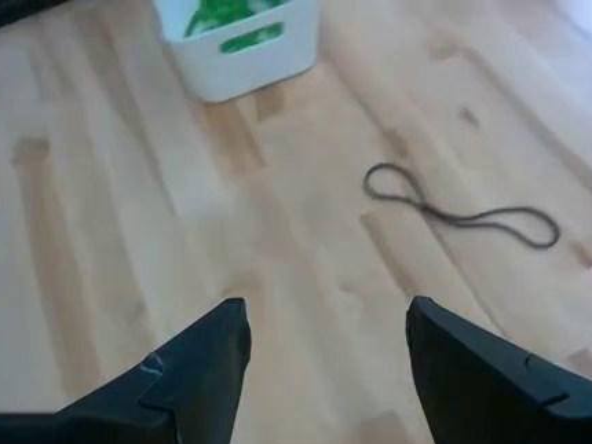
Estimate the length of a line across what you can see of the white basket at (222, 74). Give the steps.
Actual size ≈ 12.7 cm
Edge pixels: (172, 50), (315, 50)
Size in the image = 315 - 172 = 143 px
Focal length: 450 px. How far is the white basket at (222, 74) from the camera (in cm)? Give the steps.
Depth = focal length * actual size / size in the image = 450 * 12.7 / 143 = 40.0 cm
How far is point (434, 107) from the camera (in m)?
0.388
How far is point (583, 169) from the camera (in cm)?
34.5
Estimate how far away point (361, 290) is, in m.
0.326
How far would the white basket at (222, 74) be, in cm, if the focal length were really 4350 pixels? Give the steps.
Depth = focal length * actual size / size in the image = 4350 * 12.7 / 143 = 386.3 cm
